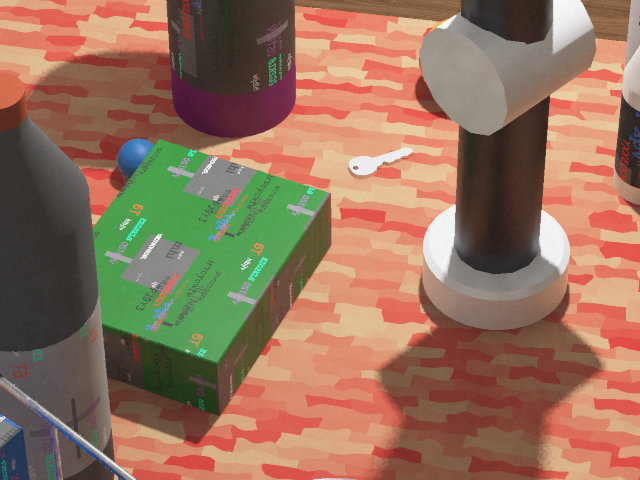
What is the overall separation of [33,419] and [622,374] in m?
0.39

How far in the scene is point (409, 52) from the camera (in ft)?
6.14

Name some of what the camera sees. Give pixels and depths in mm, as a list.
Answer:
- key (372,164): 1784 mm

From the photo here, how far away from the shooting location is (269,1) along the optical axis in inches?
68.32

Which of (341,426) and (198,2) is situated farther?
(198,2)

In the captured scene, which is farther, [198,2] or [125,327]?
[198,2]

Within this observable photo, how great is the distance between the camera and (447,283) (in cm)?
166.2

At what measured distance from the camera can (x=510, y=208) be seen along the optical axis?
1623mm

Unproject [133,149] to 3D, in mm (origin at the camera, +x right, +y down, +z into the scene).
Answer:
(-127, -61, 1759)

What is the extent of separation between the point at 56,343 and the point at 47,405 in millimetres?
49

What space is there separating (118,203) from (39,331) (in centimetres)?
25.8

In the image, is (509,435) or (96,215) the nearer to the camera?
(509,435)

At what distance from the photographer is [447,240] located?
66.36 inches

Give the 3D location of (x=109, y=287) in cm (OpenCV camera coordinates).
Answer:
(-13.3, 3.0, 163.7)

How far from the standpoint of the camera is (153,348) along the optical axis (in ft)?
5.28

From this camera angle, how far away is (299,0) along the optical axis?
3193 millimetres

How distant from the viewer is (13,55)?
6.146 feet

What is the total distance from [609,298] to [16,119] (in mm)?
485
